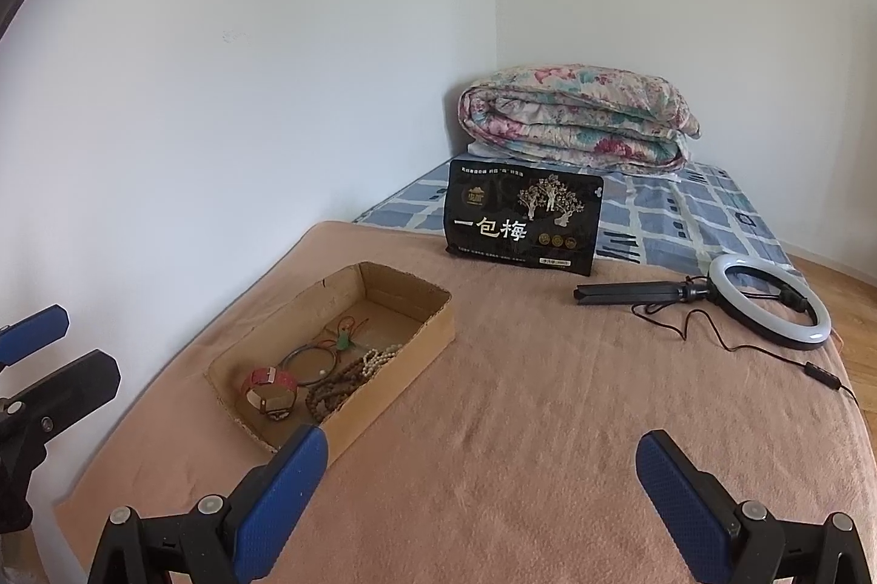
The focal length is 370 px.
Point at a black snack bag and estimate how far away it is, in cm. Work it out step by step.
Position in the image: (527, 215)
Opposite edges: (444, 204), (597, 226)
Apparent size = √((597 − 444)² + (226 − 204)²) = 155 px
Physical size ≈ 23.5 cm
Depth = focal length × physical size ÷ apparent size = 370 × 23.5 ÷ 155 = 56.1 cm
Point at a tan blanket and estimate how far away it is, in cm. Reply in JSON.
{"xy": [487, 535], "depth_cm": 26.5}
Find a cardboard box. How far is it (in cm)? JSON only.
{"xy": [392, 306], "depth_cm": 49.1}
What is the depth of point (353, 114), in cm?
69.9
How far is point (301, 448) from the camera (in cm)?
9.3
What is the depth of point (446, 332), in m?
0.423
